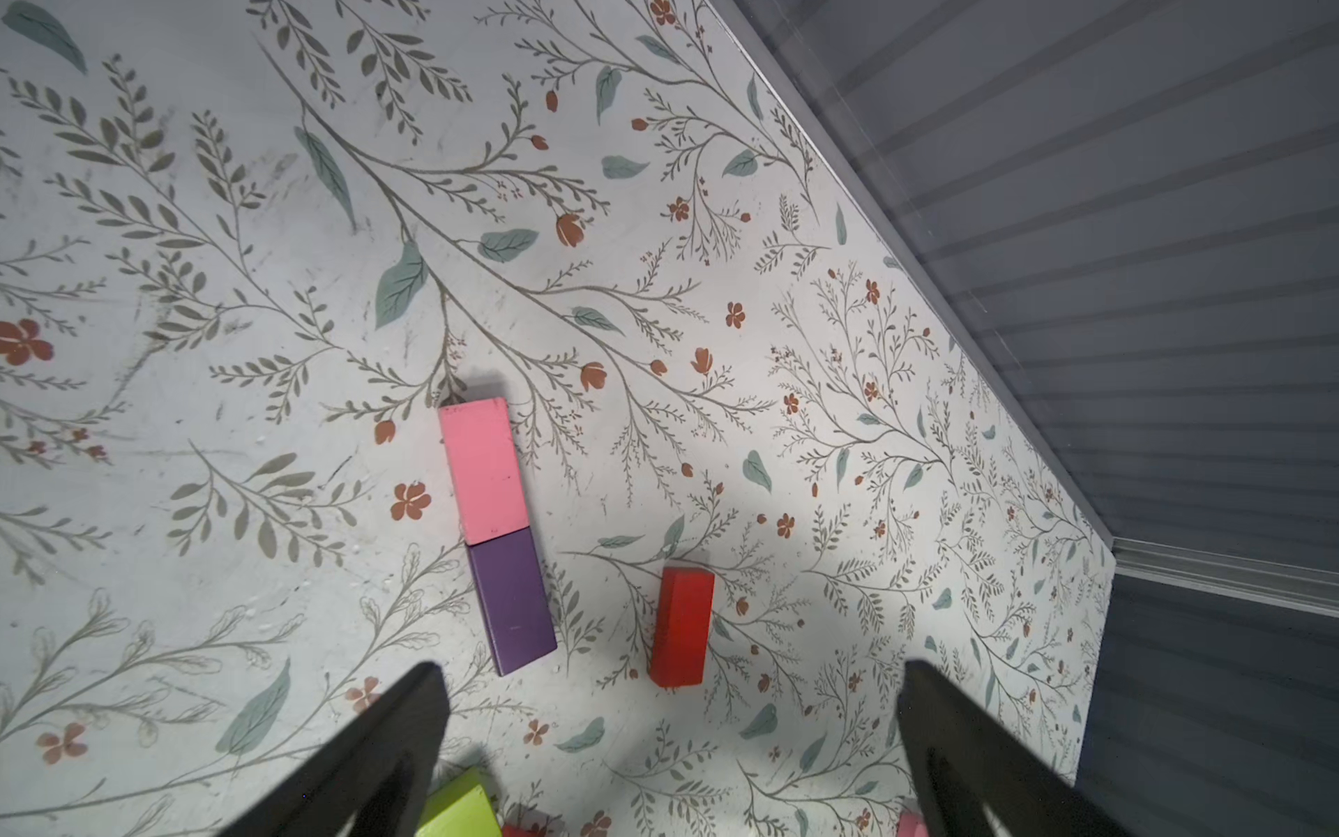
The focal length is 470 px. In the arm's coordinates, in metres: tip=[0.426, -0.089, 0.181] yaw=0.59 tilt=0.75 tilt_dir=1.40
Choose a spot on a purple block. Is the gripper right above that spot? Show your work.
Purple block: at (511, 602)
Going straight down, the gripper lands at: (499, 548)
Gap right in the picture ≈ 0.005 m
Gap up in the picture ≈ -0.024 m
Picture right, in the arm's axes = (cos(yaw), sin(yaw)) = (cos(0.59), sin(0.59)) = (0.831, 0.556)
Picture up, in the arm's axes = (-sin(yaw), cos(yaw)) = (-0.556, 0.831)
Move = gap right × picture right + gap up × picture up = 0.005 × (0.831, 0.556) + (-0.024) × (-0.556, 0.831) = (0.017, -0.017) m
New position = tip + move = (0.426, -0.089) + (0.017, -0.017) = (0.443, -0.106) m
Distance to move = √(0.017² + (-0.017)²) = 0.024 m
Lined up (within 0.02 m)? 0.024 ≥ 0.02, so no
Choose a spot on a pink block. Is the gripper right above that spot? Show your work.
Pink block: at (482, 471)
Going straight down, the gripper lands at: (499, 548)
Gap right in the picture ≈ -0.008 m
Gap up in the picture ≈ 0.033 m
Picture right, in the arm's axes = (cos(yaw), sin(yaw)) = (cos(0.59), sin(0.59)) = (0.831, 0.556)
Picture up, in the arm's axes = (-sin(yaw), cos(yaw)) = (-0.556, 0.831)
Move = gap right × picture right + gap up × picture up = -0.008 × (0.831, 0.556) + 0.033 × (-0.556, 0.831) = (-0.025, 0.023) m
New position = tip + move = (0.426, -0.089) + (-0.025, 0.023) = (0.401, -0.066) m
Distance to move = √((-0.025)² + 0.023²) = 0.034 m
Lined up (within 0.02 m)? 0.034 ≥ 0.02, so no
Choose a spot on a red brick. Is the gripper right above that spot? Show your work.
Red brick: at (681, 626)
Going straight down, the gripper lands at: (499, 548)
Gap right in the picture ≈ 0.100 m
Gap up in the picture ≈ -0.054 m
Picture right, in the arm's axes = (cos(yaw), sin(yaw)) = (cos(0.59), sin(0.59)) = (0.831, 0.556)
Picture up, in the arm's axes = (-sin(yaw), cos(yaw)) = (-0.556, 0.831)
Move = gap right × picture right + gap up × picture up = 0.100 × (0.831, 0.556) + (-0.054) × (-0.556, 0.831) = (0.113, 0.011) m
New position = tip + move = (0.426, -0.089) + (0.113, 0.011) = (0.539, -0.078) m
Distance to move = √(0.113² + 0.011²) = 0.114 m
Lined up (within 0.02 m)? 0.114 ≥ 0.02, so no
